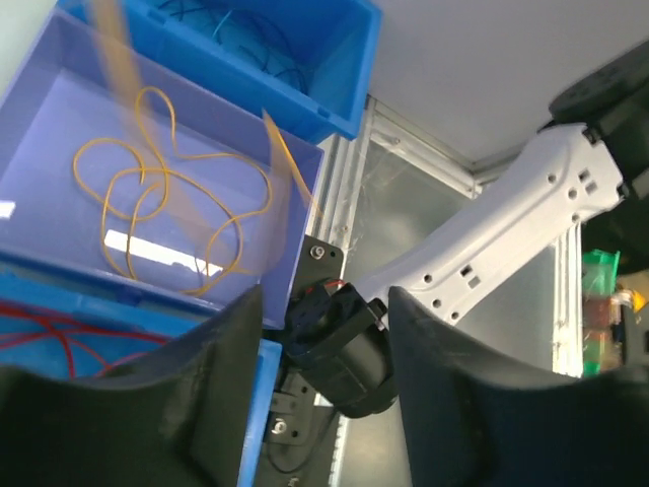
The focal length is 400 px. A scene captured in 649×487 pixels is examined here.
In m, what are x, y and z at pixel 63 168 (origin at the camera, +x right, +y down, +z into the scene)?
(-0.210, -0.062, 0.312)

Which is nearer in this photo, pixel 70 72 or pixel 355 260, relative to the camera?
pixel 70 72

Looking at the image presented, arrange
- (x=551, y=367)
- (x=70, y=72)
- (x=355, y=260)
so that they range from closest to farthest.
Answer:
(x=70, y=72) → (x=355, y=260) → (x=551, y=367)

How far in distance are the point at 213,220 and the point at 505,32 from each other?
0.34 metres

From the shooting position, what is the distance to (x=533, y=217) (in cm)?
26.5

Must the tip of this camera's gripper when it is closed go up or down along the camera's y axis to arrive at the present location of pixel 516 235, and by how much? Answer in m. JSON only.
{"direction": "up", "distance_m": 0.025}

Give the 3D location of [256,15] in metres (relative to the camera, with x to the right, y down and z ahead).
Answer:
(-0.075, -0.241, 0.410)

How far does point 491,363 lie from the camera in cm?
7.6

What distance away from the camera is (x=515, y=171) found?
0.28 metres

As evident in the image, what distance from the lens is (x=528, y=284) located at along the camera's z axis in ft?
2.02

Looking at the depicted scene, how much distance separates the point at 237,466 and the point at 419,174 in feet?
1.56

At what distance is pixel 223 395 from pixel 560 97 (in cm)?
32.6

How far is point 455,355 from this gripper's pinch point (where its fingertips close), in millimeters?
73

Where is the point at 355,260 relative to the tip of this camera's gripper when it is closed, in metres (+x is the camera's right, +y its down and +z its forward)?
(0.033, -0.002, 0.301)

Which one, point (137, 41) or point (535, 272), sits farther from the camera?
point (535, 272)

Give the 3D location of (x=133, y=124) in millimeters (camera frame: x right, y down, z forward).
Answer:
(-171, -108, 346)

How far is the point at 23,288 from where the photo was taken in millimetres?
201

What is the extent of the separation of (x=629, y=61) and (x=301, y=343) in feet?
0.96

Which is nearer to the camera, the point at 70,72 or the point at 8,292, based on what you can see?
the point at 8,292

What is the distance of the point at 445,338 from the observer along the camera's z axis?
9.3cm

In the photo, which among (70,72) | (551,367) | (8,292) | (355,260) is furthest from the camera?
(551,367)

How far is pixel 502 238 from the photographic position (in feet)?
0.87

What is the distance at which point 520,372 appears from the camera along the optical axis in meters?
0.07

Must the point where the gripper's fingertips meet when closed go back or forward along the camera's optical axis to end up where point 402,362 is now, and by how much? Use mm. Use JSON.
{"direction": "back", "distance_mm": 39}

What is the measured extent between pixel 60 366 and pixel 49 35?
0.24 meters

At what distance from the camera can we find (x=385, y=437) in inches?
16.95

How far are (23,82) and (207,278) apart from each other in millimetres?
193
